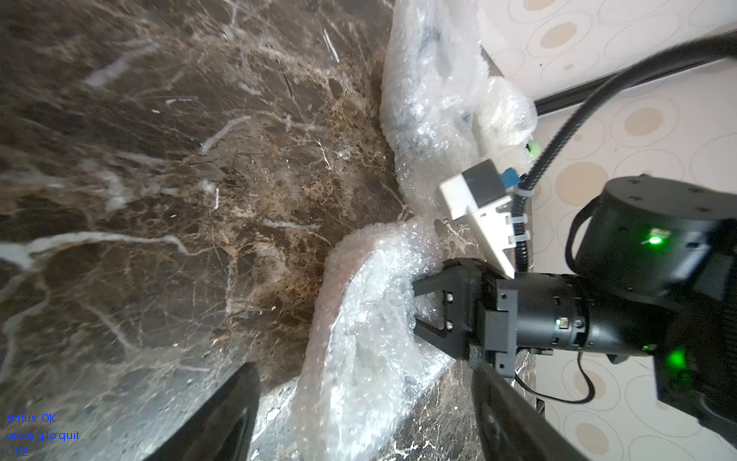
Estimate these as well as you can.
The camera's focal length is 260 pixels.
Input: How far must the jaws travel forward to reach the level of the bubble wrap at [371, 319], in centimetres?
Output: 6.5 centimeters
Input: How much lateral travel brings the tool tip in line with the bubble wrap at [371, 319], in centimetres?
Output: right by 0.4 centimeters
